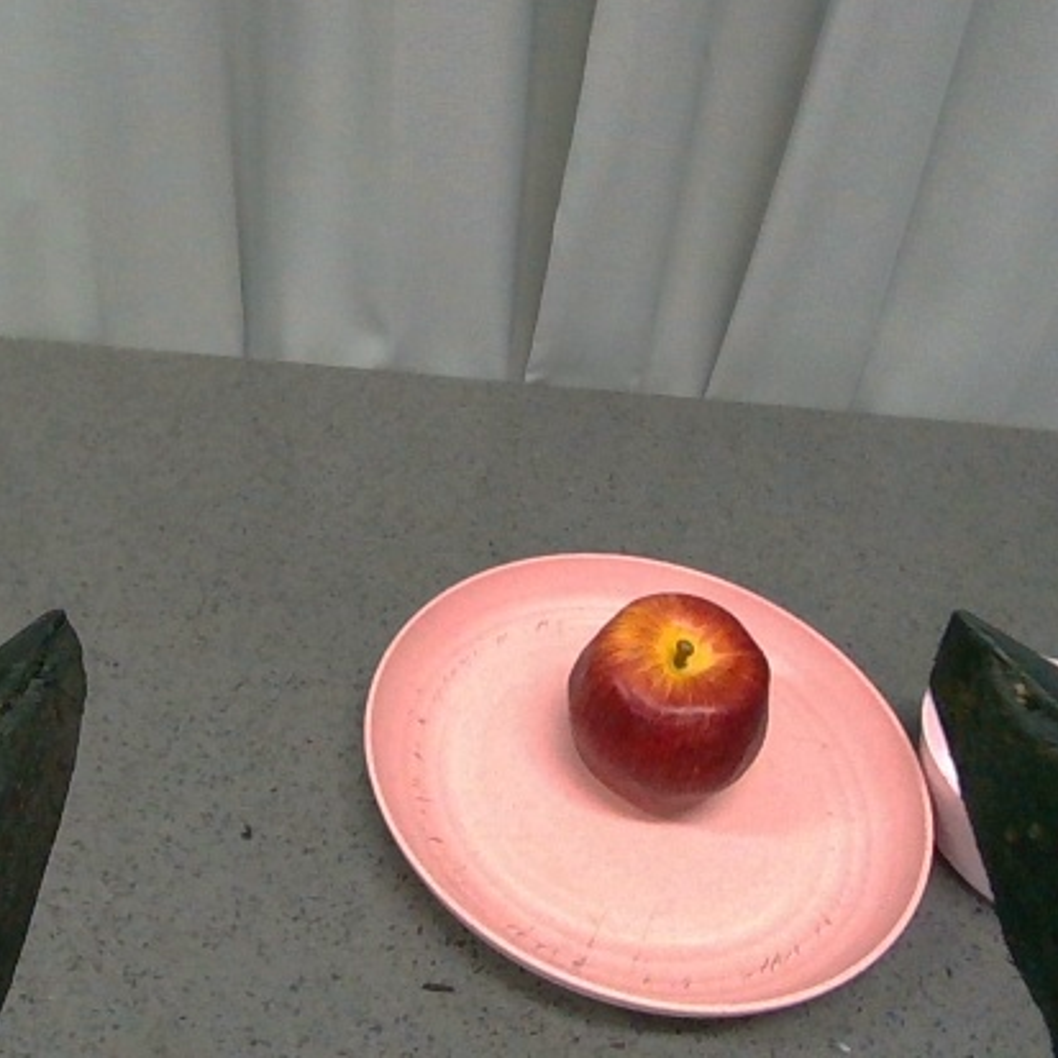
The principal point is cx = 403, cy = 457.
**where is the apple relative to the camera? answer as x, y, z in cm, using x forward, y right, z down.**
(38.6, 10.1, 8.5)

